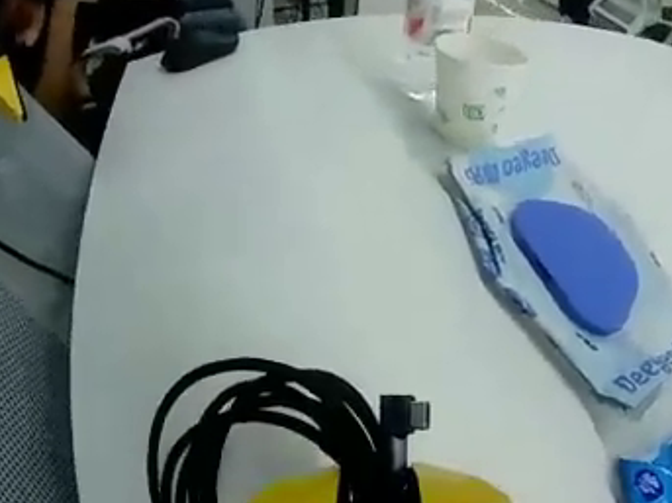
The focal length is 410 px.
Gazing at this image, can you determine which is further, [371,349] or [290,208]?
[290,208]

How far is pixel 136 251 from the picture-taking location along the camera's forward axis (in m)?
0.271

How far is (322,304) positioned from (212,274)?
0.074 metres

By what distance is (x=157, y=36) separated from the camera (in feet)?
3.670

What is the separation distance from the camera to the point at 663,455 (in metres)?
0.145

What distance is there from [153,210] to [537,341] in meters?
0.283

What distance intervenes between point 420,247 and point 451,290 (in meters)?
0.038

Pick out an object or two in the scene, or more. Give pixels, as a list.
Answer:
- black coiled cable [216,437]

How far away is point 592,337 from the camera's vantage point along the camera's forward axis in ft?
0.689

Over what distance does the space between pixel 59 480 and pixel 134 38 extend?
4.100 feet

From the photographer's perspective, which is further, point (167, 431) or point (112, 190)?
point (112, 190)

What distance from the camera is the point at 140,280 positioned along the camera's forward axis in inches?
10.01

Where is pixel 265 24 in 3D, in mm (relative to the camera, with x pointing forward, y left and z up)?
(1694, 345, 1052)

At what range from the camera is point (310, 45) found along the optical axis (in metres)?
0.479

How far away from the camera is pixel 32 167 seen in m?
0.273

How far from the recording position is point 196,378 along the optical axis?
20.4 centimetres

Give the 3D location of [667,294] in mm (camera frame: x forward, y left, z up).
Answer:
(217, -226, -24)

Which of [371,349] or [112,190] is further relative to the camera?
[112,190]
